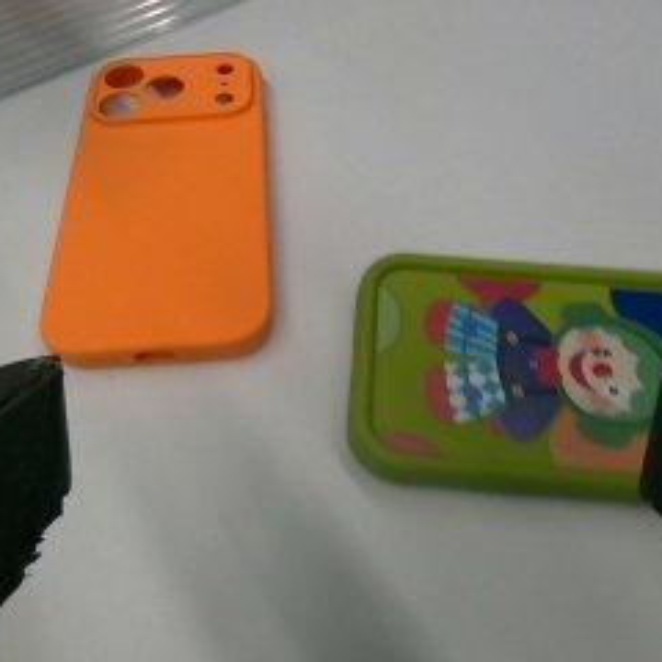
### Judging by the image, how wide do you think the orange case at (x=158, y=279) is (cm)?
7.4 cm

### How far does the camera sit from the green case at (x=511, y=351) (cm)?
18.0 cm

